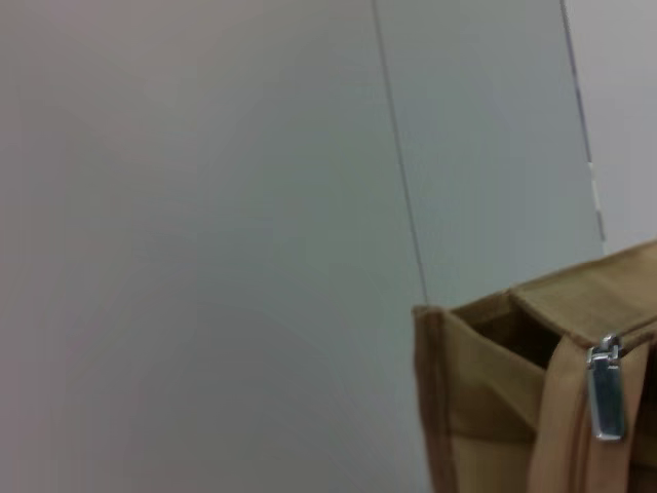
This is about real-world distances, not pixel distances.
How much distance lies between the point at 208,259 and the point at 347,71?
227 mm

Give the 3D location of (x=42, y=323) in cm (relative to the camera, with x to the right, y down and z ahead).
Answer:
(-15.9, 4.2, 36.0)

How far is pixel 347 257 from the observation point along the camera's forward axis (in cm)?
54.0

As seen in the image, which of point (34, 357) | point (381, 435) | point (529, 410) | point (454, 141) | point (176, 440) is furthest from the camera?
point (454, 141)

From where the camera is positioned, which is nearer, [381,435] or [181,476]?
[181,476]

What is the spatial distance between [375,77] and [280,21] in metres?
0.118

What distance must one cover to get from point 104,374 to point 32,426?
1.88 inches

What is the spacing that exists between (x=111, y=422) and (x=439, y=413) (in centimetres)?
23.9

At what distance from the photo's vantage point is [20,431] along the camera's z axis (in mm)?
347

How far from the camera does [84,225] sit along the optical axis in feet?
1.249

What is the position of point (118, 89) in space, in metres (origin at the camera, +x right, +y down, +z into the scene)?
(-0.130, -0.102, 0.402)

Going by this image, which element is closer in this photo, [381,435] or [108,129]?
[108,129]

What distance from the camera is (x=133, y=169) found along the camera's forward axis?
0.406 meters

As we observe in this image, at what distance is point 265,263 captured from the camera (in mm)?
475

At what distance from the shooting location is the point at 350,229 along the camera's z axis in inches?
21.47

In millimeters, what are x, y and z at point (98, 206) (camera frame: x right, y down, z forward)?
(-138, -26, 387)

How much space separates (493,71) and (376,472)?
1.546 ft

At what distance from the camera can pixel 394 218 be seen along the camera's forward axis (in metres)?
0.590

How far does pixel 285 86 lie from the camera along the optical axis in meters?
0.503

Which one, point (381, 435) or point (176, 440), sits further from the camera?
point (381, 435)

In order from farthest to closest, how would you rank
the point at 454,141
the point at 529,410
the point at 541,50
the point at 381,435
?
the point at 541,50 → the point at 454,141 → the point at 381,435 → the point at 529,410

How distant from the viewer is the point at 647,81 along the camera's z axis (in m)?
0.851

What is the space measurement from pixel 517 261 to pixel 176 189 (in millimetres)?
466
